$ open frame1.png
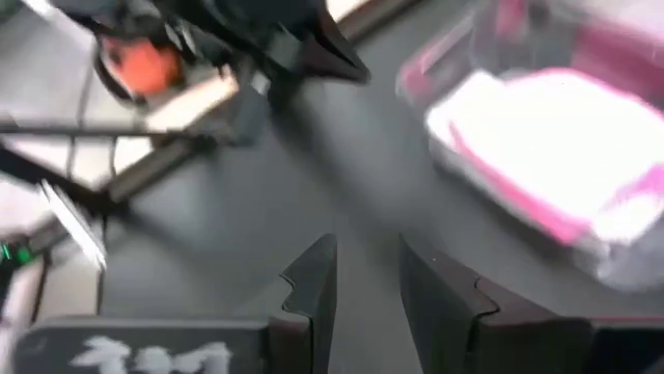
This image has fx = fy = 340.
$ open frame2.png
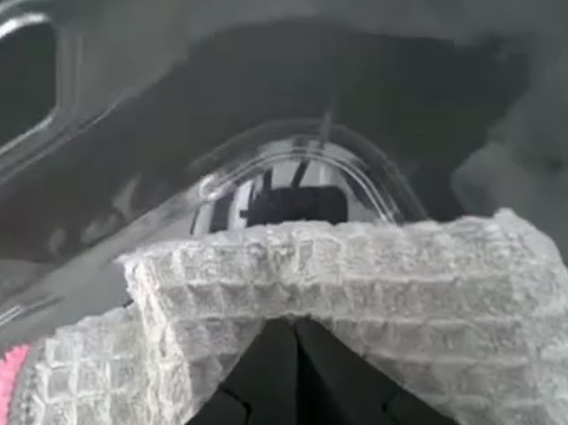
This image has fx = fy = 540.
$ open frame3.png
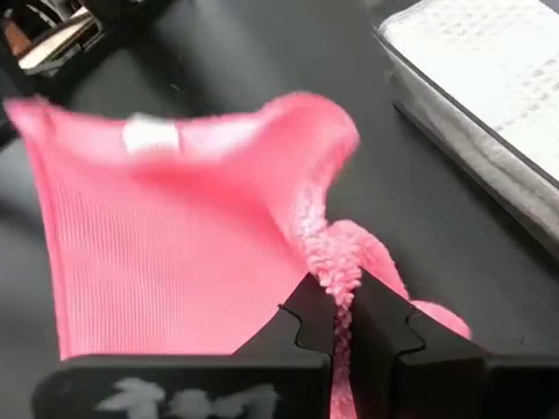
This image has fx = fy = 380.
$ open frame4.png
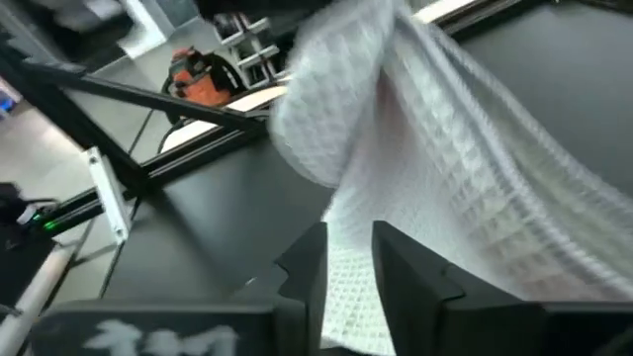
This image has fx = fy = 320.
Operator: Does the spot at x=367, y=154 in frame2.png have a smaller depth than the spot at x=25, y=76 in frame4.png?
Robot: yep
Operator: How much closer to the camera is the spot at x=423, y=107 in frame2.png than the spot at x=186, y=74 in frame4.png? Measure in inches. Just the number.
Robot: 84.4
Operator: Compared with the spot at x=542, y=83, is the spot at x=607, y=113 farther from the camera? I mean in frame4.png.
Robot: nope
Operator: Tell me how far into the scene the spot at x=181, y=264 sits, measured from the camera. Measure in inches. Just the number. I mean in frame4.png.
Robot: 14.9
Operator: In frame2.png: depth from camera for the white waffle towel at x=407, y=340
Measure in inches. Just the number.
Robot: 4.3
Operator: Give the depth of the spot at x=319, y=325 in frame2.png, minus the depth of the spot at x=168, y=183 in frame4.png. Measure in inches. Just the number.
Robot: -17.2
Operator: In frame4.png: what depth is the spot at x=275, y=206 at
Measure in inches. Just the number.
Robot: 15.4
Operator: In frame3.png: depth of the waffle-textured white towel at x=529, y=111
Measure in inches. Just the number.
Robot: 7.5
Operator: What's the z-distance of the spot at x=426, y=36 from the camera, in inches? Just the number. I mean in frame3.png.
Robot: 9.1
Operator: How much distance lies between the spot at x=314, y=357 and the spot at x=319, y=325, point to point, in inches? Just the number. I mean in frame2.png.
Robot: 0.6
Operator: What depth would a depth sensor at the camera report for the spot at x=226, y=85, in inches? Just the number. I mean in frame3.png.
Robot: 15.3
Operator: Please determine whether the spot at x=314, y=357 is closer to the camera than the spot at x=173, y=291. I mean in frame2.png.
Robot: yep
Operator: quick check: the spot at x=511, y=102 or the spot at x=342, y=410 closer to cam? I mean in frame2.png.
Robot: spot at x=342, y=410
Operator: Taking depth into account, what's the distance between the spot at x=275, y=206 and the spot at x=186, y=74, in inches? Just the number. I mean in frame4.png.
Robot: 88.2
